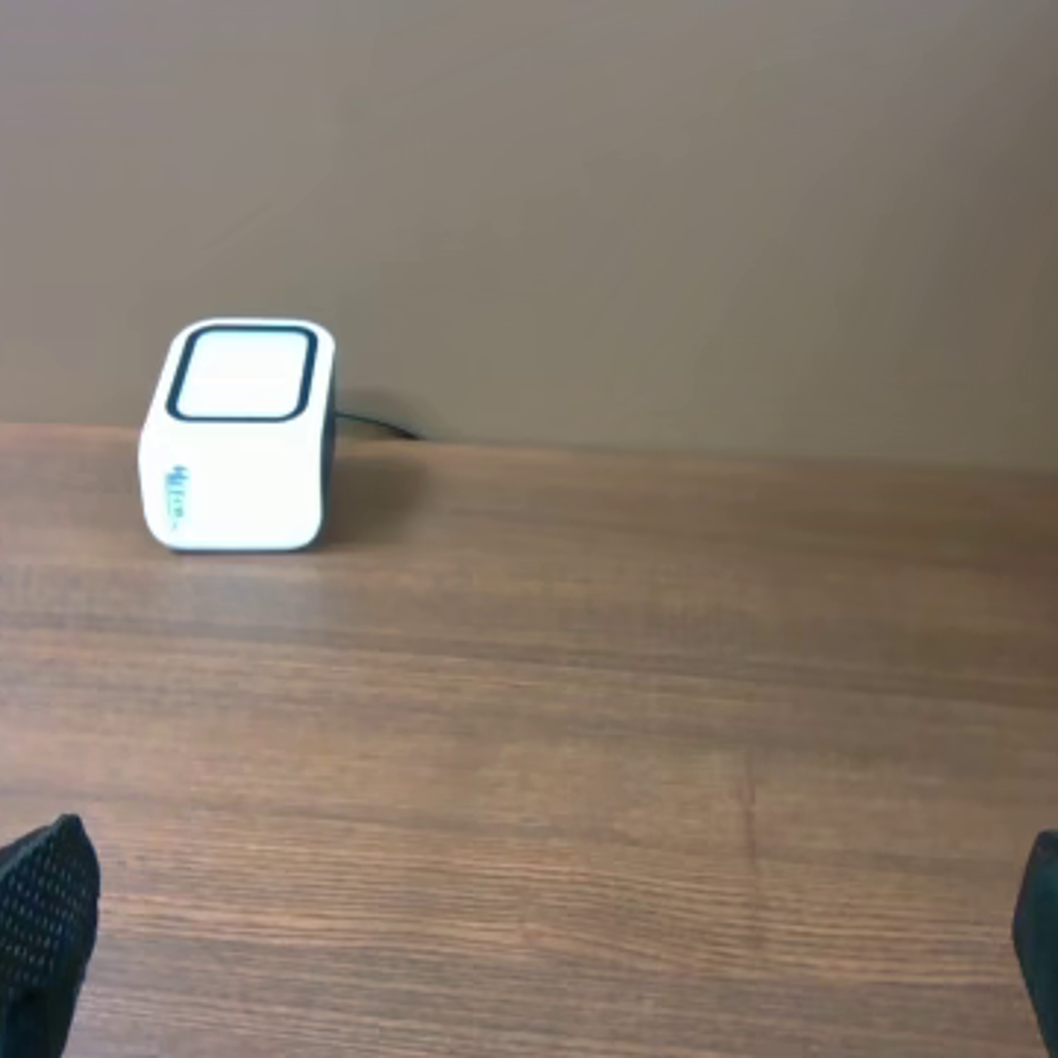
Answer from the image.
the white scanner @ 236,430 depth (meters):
0.48
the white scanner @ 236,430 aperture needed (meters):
0.09
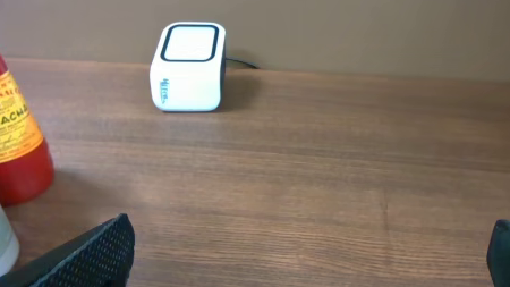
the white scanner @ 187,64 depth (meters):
0.48
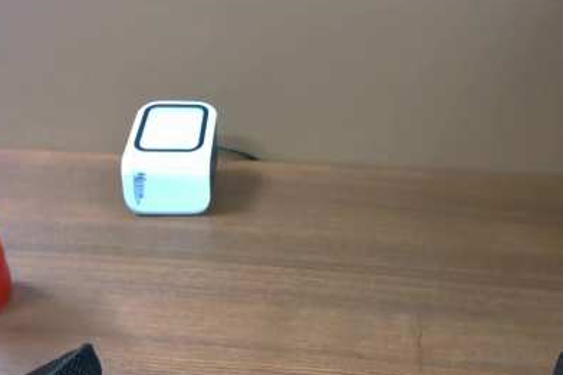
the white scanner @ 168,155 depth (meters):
0.48
